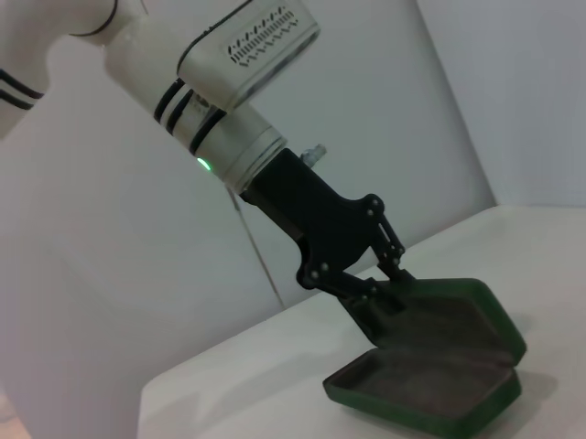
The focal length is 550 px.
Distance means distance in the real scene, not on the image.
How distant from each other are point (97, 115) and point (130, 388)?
1.279ft

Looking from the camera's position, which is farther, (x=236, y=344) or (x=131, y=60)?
(x=236, y=344)

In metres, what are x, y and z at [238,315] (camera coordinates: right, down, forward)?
(-0.092, 0.143, 0.842)

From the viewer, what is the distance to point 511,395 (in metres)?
0.38

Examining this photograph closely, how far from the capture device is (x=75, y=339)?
781mm

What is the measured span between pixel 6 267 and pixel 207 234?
26.8cm

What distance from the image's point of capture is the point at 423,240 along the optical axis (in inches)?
36.17

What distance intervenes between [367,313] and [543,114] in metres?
0.41

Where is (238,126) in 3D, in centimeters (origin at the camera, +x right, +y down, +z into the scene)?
(-4.5, -7.1, 41.3)

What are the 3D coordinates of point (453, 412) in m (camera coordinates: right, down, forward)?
(0.103, 0.128, 0.374)

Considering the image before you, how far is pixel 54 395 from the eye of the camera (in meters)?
0.78

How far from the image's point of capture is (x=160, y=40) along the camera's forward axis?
41.7 centimetres

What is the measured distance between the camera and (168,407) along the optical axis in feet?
2.21

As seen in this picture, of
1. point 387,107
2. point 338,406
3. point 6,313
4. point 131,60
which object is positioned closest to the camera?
point 131,60

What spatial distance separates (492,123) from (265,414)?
536 mm

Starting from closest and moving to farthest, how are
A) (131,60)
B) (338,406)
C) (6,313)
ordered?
(131,60), (338,406), (6,313)

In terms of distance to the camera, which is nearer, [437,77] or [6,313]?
[6,313]

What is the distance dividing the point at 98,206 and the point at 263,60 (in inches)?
19.12

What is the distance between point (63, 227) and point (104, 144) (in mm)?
126

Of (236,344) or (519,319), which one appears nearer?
(519,319)

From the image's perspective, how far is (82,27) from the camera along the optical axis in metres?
0.41

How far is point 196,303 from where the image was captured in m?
0.82

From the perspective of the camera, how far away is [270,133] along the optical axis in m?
0.42
